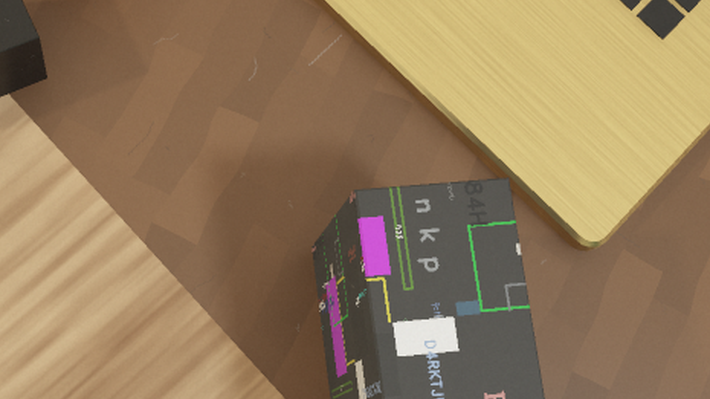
how far away is the spot at pixel <416, 283> from the camera in this shot
(in meters) Use a full sentence.

In this image, the depth of the spot at pixel <416, 283> is roughly 0.382 m.

how far away is the spot at pixel <322, 295> from the camera in this shot
(in meters) Use a full sentence.

In this image, the depth of the spot at pixel <322, 295> is roughly 0.458 m.

how far away is the spot at pixel <14, 51> from the camera in this shot
(in meters) Use a full sentence.

In this image, the depth of the spot at pixel <14, 51> is roughly 0.428 m.

how far away is the spot at pixel <472, 340> from the camera in this shot
(in meters) Use a full sentence.

In this image, the depth of the spot at pixel <472, 340> is roughly 0.381 m.

how far away is the spot at pixel <635, 87> from the camera in this shot
(in meters) Use a full sentence.

In this image, the depth of the spot at pixel <635, 87> is roughly 0.509 m.

